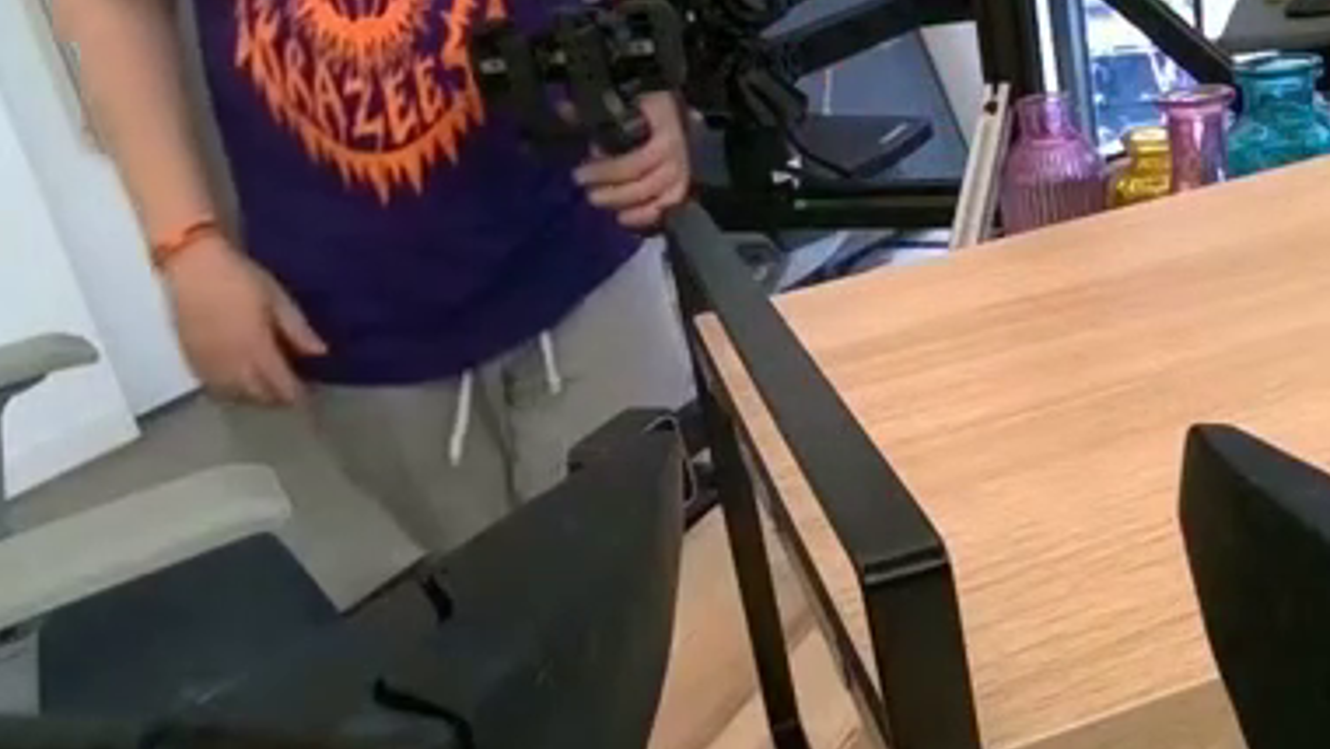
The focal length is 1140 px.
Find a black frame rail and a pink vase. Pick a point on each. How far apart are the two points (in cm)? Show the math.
Black frame rail: pixel (915, 698), depth ≈ 13.5 cm
Pink vase: pixel (1055, 169), depth ≈ 63.6 cm
Offset across the image ≈ 16.0 cm
Depth offset = 63.6 − 13.5 = 50.1 cm
Distance = √(offset across the image² + depth offset²) = √(16.0² + 50.1²) = 52.6 cm
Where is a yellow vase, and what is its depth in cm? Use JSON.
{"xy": [1146, 138], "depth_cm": 61.5}
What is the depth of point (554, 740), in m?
0.07
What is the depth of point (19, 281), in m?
2.69
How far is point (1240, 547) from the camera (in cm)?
9.2
